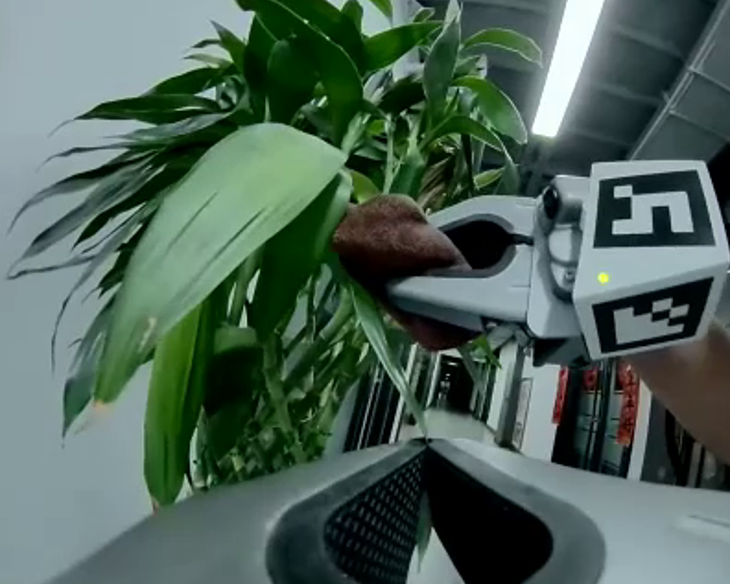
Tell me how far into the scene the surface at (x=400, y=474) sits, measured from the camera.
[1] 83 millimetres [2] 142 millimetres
1
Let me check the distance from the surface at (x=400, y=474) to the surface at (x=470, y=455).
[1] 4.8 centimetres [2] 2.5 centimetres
2
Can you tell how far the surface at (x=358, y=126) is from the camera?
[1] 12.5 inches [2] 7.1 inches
1
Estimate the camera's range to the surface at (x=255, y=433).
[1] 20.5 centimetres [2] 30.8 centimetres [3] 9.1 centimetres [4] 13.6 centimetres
2
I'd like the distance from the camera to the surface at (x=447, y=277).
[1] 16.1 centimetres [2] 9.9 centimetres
1
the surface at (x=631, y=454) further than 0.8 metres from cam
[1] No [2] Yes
2
